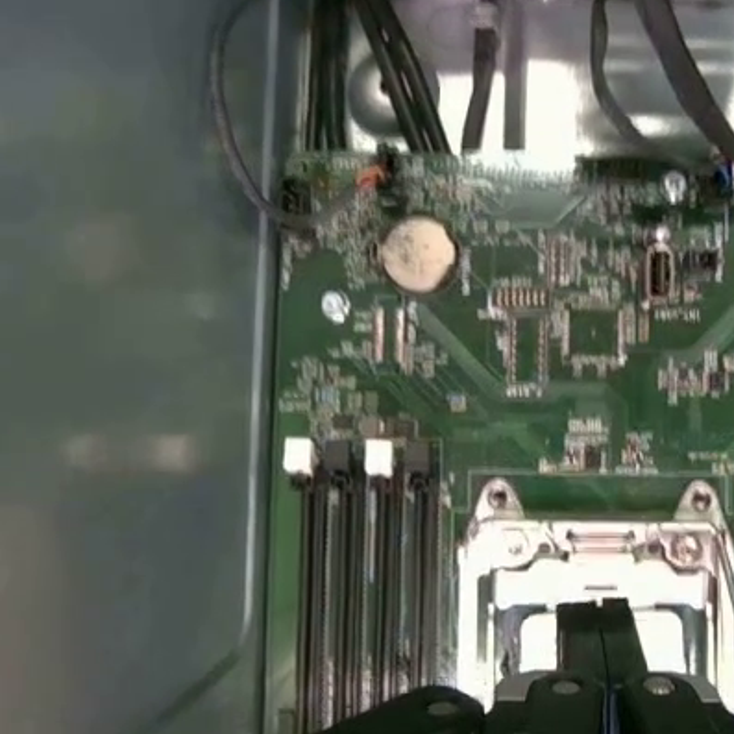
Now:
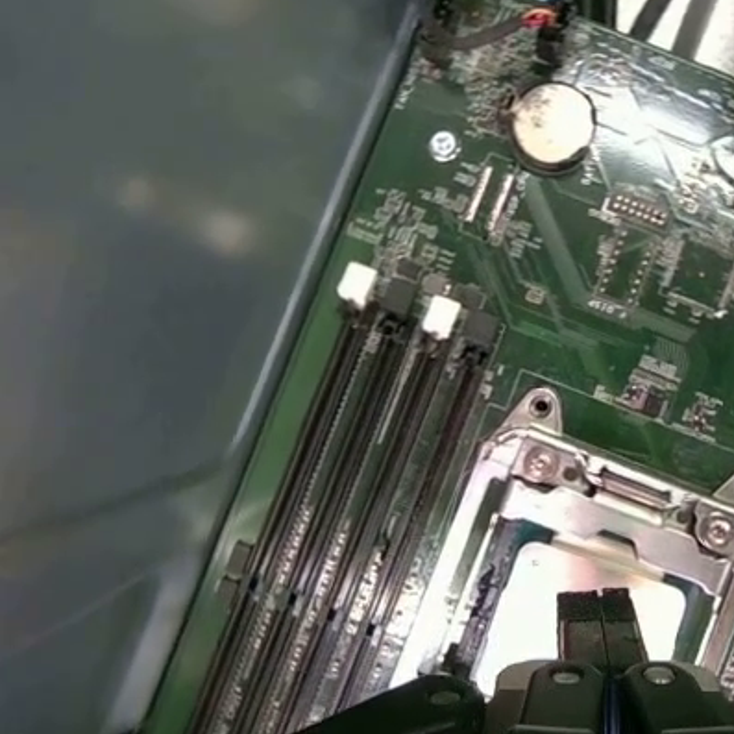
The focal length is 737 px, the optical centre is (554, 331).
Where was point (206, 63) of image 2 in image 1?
[88, 362]
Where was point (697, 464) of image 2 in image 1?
[650, 497]
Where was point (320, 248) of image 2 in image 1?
[260, 432]
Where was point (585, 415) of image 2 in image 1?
[537, 490]
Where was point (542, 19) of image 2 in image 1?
[374, 178]
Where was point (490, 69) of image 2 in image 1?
[351, 225]
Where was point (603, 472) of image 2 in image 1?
[570, 534]
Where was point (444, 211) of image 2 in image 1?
[356, 362]
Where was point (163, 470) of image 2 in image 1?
[184, 682]
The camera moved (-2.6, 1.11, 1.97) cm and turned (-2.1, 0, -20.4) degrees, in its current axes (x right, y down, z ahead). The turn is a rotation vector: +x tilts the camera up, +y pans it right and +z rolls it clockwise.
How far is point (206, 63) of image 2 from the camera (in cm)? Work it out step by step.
Match in image 1: (88, 362)
Lens distortion: small
Without the rotation = (88, 362) rotated by (2.1, 0, 20.4) degrees = (110, 171)
Shift in y = 171 - 63 = 108 px
Pixels from centre = 171 - 331 = -160 px
Depth = (focal length × move down - pixels from centre × move ahead) / shift = (737 × 1.11 - (-160) × 1.97) / 108 = (818.07 - (-315.2)) / 108 = 1133.27 / 108 = 10.5 cm
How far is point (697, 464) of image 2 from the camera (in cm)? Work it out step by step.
Match in image 1: (650, 497)
Lens distortion: small
Without the rotation = (650, 497) rotated by (2.1, 0, 20.4) degrees = (591, 492)
Shift in x = 591 - 697 = -106 px
Pixels from centre = 591 - 554 = 37 px
Depth = (focal length × move right - pixels from centre × move ahead) / shift = (737 × (-2.6) - 37 × 1.97) / (-106) = (-1916.2 - 72.89) / (-106) = -1989.09 / (-106) = 18.8 cm
